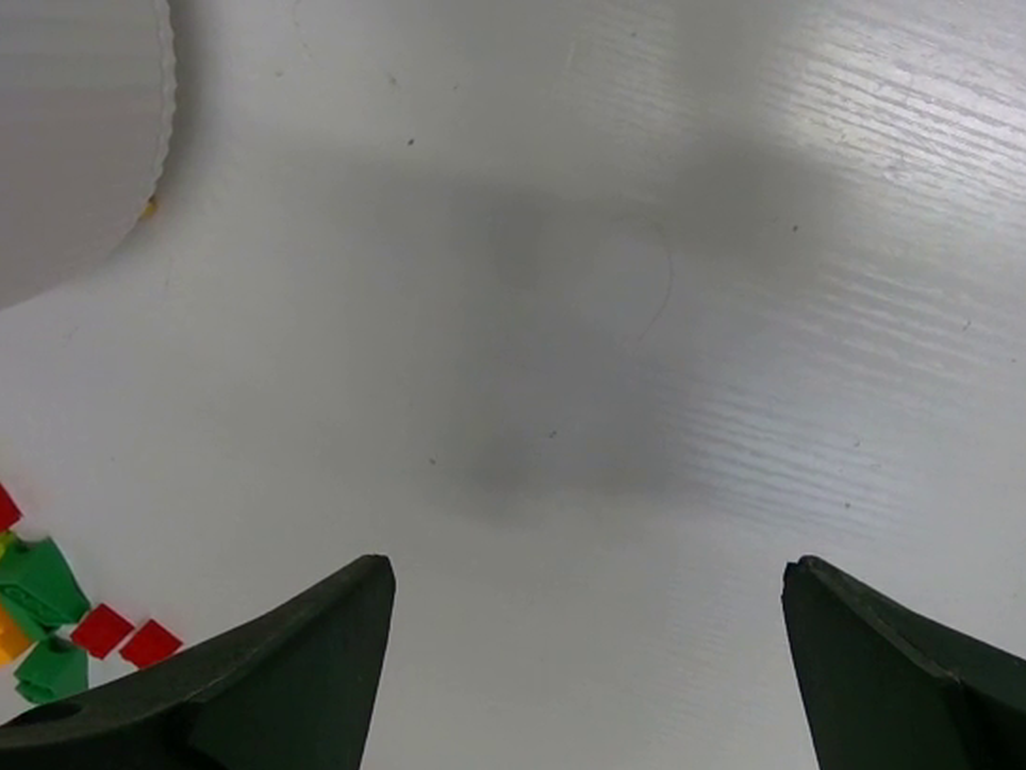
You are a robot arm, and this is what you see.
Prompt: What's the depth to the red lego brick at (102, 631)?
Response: 290 millimeters

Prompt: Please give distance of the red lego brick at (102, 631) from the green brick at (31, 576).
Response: 34 millimeters

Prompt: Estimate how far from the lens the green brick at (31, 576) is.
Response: 272 millimeters

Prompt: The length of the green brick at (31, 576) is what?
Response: 35 millimeters

